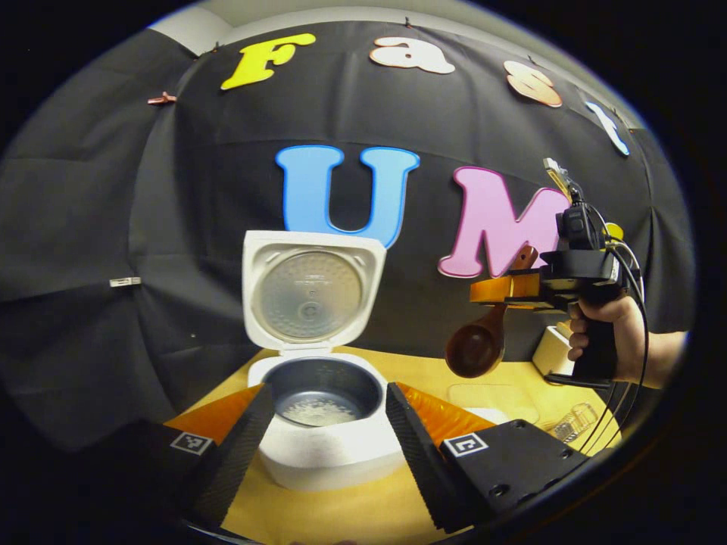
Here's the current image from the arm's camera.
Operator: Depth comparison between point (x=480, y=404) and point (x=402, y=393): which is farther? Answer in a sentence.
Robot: It's point (x=480, y=404).
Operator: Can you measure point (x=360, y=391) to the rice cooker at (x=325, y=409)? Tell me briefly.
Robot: Just about 87 millimeters.
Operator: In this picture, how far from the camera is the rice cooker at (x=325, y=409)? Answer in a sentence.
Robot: I'd estimate 403 millimeters.
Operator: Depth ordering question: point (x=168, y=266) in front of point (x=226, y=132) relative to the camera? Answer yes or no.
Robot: No
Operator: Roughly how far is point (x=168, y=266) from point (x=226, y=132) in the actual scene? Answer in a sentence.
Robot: My estimate is 479 millimeters.
